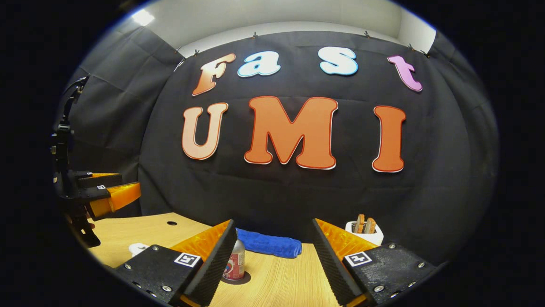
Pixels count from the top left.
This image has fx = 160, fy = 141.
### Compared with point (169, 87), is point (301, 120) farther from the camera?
no

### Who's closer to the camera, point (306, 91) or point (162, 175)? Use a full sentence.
Comparing point (306, 91) and point (162, 175), the smaller distance from the camera belongs to point (306, 91).

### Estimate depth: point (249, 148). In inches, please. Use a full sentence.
The distance between the lens and point (249, 148) is 24.0 inches.

